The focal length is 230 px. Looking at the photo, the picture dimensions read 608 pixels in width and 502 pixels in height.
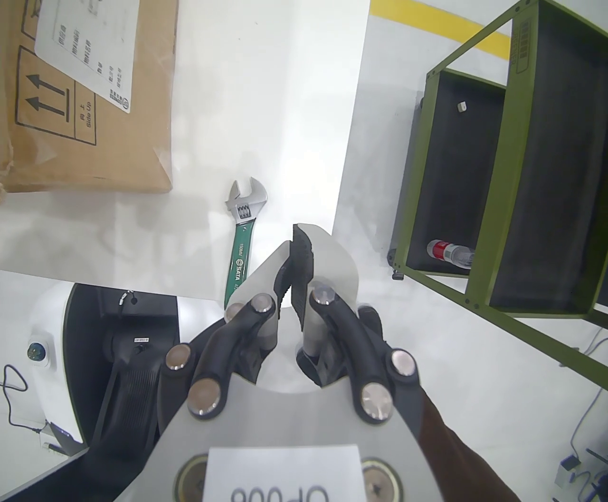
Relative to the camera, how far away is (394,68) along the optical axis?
775mm

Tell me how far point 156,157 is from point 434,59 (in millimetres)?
1050

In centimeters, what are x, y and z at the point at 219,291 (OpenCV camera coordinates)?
(-8.5, 5.6, 26.0)

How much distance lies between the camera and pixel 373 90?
0.78 metres

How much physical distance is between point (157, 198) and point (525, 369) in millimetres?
1747

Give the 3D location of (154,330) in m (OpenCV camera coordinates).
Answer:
(-0.401, 0.253, 0.647)

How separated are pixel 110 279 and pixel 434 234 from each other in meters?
0.88

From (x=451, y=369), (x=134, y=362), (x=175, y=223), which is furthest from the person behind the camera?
(x=451, y=369)

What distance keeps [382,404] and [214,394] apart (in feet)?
0.14

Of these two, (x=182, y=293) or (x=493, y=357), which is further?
(x=493, y=357)

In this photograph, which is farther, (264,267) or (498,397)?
(498,397)

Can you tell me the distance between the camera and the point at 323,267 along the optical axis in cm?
9.8

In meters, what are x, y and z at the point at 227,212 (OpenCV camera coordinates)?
(-0.072, -0.032, 0.248)

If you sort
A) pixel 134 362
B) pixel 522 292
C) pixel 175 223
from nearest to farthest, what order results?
pixel 175 223 < pixel 522 292 < pixel 134 362

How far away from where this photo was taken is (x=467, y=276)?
2.491 ft

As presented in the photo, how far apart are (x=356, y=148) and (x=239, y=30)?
67.6 cm

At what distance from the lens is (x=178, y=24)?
0.21m

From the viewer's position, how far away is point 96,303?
565mm

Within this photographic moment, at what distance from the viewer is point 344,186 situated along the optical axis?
840 mm

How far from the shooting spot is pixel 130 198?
24.1 cm

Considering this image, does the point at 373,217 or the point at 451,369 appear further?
the point at 451,369

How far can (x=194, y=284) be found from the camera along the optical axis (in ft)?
0.85

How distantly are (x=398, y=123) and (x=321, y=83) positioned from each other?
73.6 centimetres
